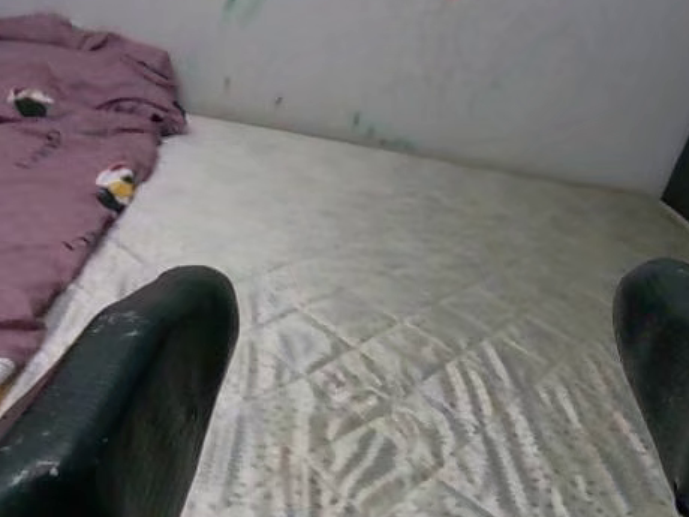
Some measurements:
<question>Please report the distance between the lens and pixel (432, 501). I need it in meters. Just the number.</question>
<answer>0.577</answer>
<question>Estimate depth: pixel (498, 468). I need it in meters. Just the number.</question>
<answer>0.629</answer>
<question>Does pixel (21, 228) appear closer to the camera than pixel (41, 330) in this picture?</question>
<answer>no</answer>
